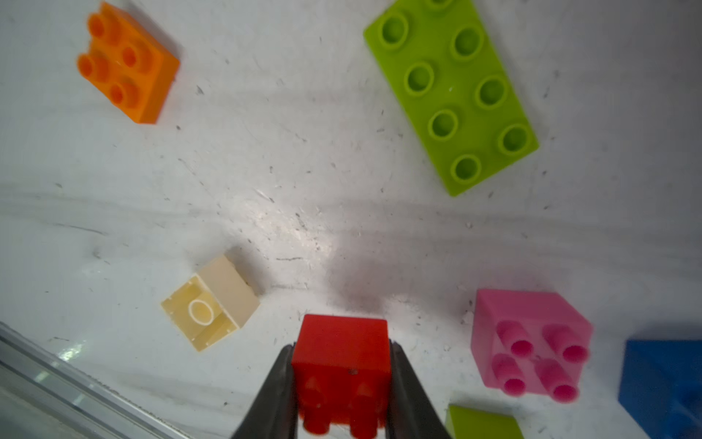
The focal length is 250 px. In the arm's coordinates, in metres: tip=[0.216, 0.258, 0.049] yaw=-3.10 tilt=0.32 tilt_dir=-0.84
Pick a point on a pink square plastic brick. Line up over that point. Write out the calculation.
Pink square plastic brick: pixel (530, 343)
Where the gripper would land: (343, 359)
Offset right in the picture ~ 0.067 m
Offset up in the picture ~ 0.011 m
Picture right, in the arm's axes = (cos(yaw), sin(yaw)) = (cos(-3.10), sin(-3.10)) = (-0.999, -0.042)
Picture up, in the arm's axes = (-sin(yaw), cos(yaw)) = (0.042, -0.999)
Move = offset right * picture right + offset up * picture up = 0.067 * (-0.999, -0.042) + 0.011 * (0.042, -0.999) = (-0.066, -0.014) m
Goal = tip + move = (0.216, 0.258) + (-0.066, -0.014) = (0.150, 0.244) m
Length of the move = sqrt((-0.066)**2 + (-0.014)**2) = 0.067 m
Lined up before the move (within 0.02 m)? 0.067 >= 0.02, so no
